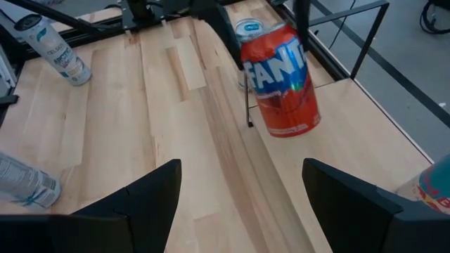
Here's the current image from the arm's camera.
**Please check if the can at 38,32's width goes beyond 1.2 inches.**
yes

